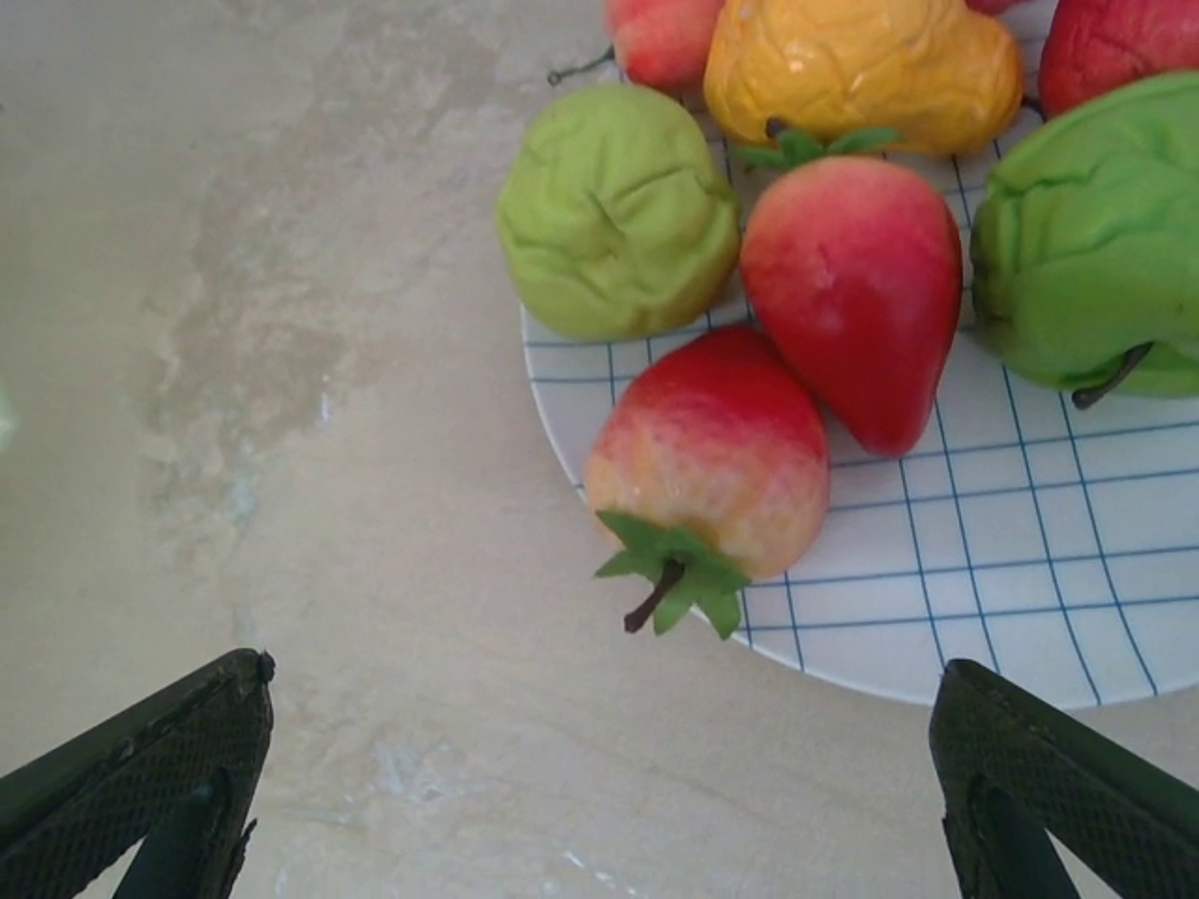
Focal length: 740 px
Is one of the fruits narrow enough to fit between fingers that open to 100 mm? (yes/no) Answer: Yes
Considering only the image's vertical axis, to reach the fruits, which way does the plate at (1014, 562) need to move? Answer: up
